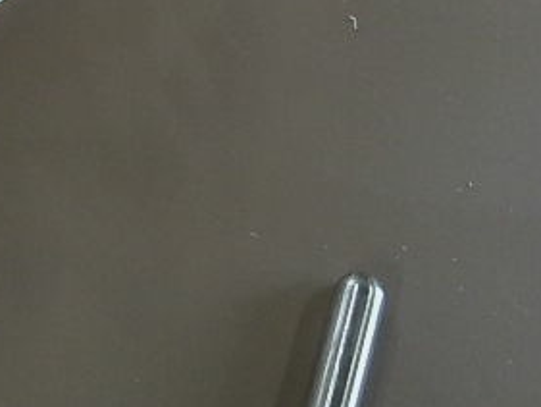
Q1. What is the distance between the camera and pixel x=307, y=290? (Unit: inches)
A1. I'd say 17.1 in.

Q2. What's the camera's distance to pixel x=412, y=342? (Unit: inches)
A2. Pixel x=412, y=342 sits about 17.3 in away.

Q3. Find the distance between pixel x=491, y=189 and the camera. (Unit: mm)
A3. About 460 mm from the camera.

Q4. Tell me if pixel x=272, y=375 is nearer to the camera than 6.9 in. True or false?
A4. false

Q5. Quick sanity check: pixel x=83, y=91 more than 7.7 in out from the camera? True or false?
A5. true

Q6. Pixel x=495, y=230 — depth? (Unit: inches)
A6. I'd estimate 18.0 in.

